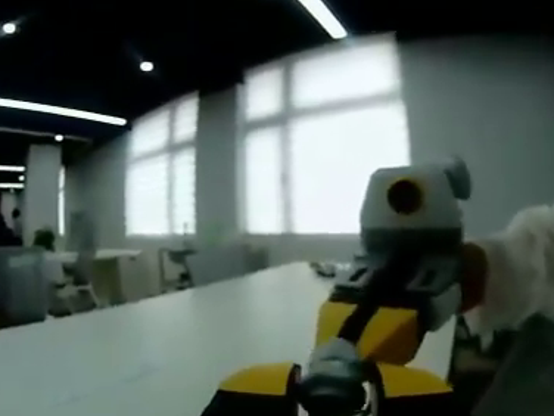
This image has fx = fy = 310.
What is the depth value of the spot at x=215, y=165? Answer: 3.30 metres.
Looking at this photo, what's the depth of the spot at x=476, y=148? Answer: 1.95 metres.
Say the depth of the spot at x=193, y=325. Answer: 0.92 metres.
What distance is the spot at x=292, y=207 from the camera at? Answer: 2.82 metres.
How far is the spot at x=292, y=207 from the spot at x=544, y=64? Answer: 2.55 metres.
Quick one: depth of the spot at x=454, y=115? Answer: 2.04 metres.
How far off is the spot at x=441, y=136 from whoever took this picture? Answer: 2.10 metres.
